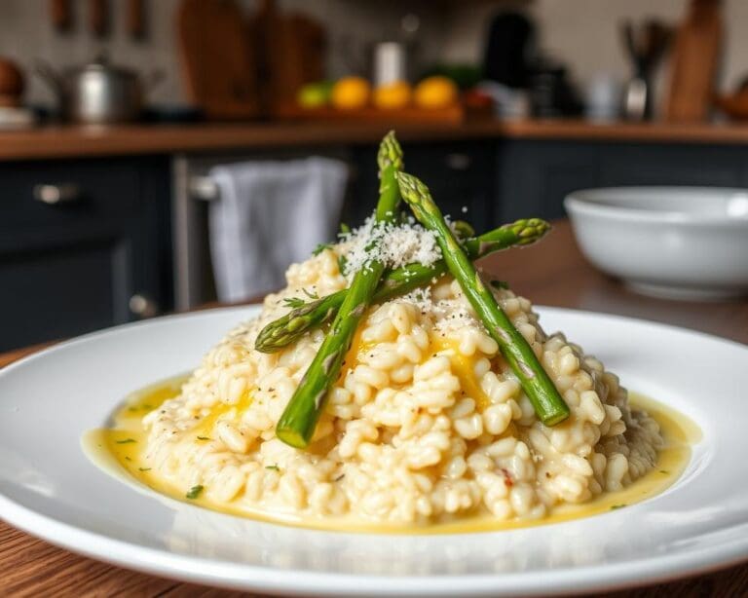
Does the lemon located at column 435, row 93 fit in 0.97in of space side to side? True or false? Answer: False
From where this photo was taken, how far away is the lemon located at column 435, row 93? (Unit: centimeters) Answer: The depth is 275.0cm.
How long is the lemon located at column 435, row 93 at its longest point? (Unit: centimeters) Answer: Estimated 8.5cm.
